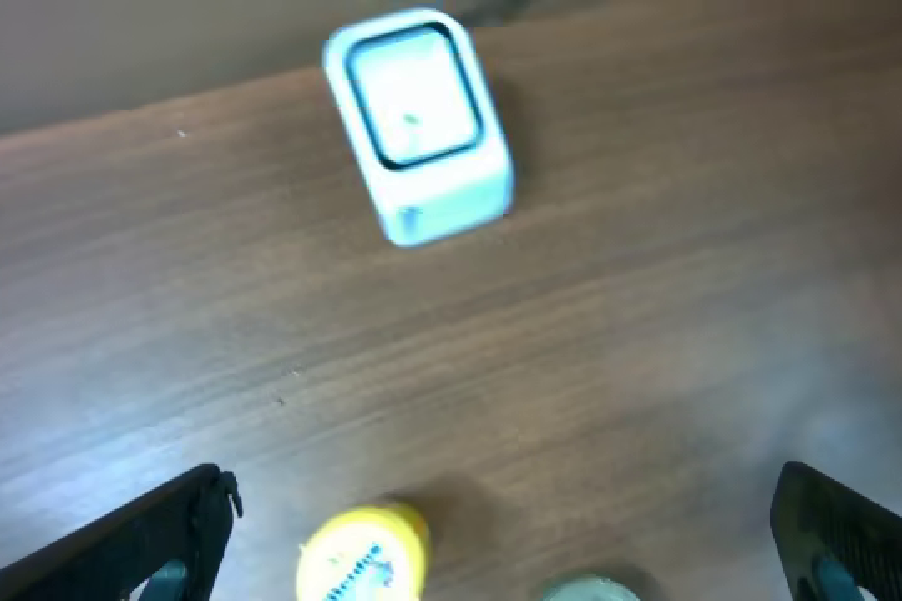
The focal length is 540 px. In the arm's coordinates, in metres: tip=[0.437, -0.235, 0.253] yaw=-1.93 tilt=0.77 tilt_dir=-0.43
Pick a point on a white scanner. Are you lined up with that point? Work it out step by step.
White scanner: pixel (421, 124)
Spot straight below the gripper: (470, 480)
Error right in the image ≈ -0.038 m
Error up in the image ≈ 0.210 m
Image right, in the arm's axes = (cos(yaw), sin(yaw)) = (cos(-1.93), sin(-1.93)) = (-0.352, -0.936)
Image up, in the arm's axes = (-sin(yaw), cos(yaw)) = (0.936, -0.352)
Move = error right × image right + error up × image up = -0.038 × (-0.352, -0.936) + 0.210 × (0.936, -0.352) = (0.210, -0.038) m
Goal = tip + move = (0.437, -0.235) + (0.210, -0.038) = (0.647, -0.273) m
Distance to move = √(0.210² + (-0.038)²) = 0.213 m
Lined up (within 0.02 m)? 0.213 ≥ 0.02, so no
